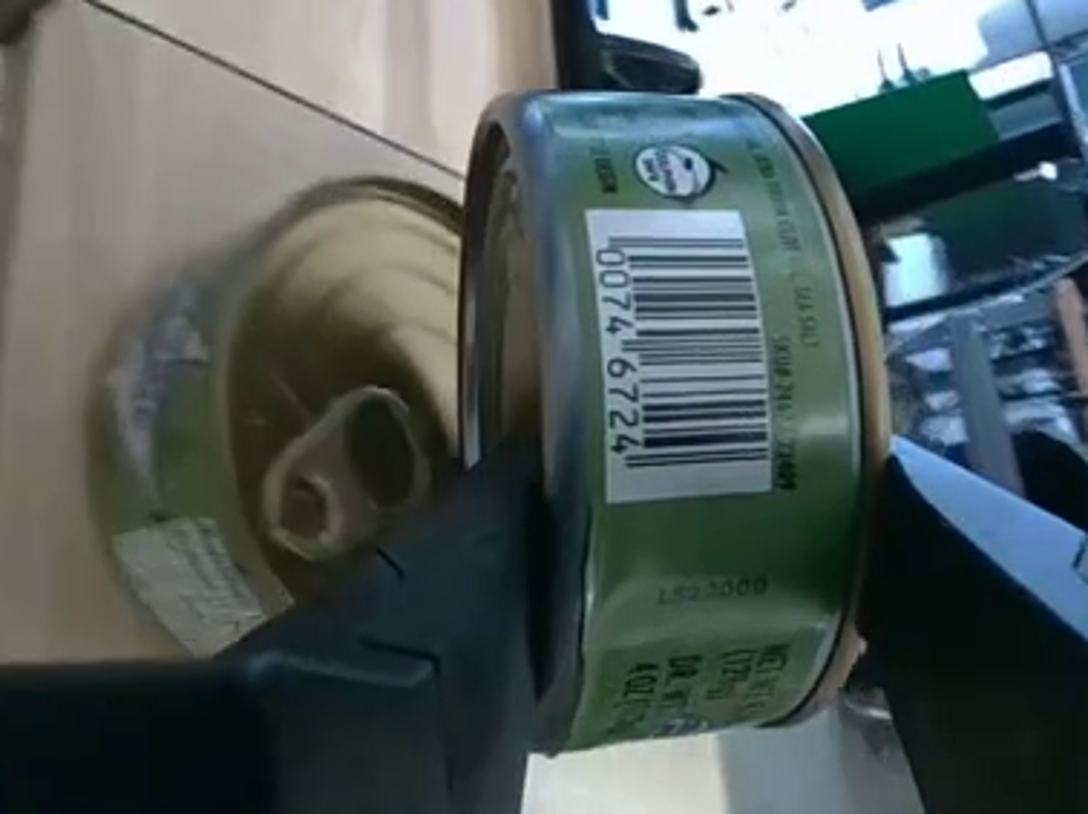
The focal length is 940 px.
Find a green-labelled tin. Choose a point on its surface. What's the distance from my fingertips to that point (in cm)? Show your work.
Where the fingertips would meet: at (710, 469), depth ≈ 10.9 cm
Green-labelled tin: at (669, 303), depth ≈ 9.1 cm
Ahead = object depth - fingertip depth = 9.1 - 10.9 = -1.8 cm
Right of the fingertips ≈ -0.6 cm
Down from the fingertips ≈ -1.9 cm
Distance = √(ahead² + right² + down²) = √((-1.8)² + (-0.6)² + (-1.9)²) = 2.7 cm
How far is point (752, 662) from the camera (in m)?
0.095
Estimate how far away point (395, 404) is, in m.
0.147
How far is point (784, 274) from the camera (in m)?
0.095
